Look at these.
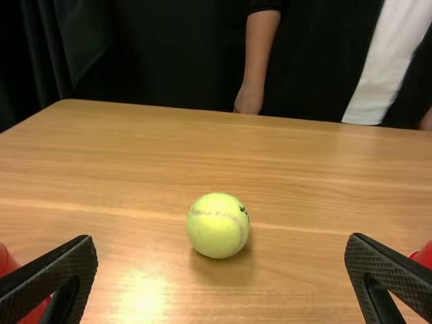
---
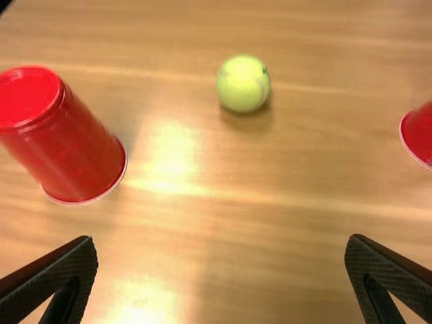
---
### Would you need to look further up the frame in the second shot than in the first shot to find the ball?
yes

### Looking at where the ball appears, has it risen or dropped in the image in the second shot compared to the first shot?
risen

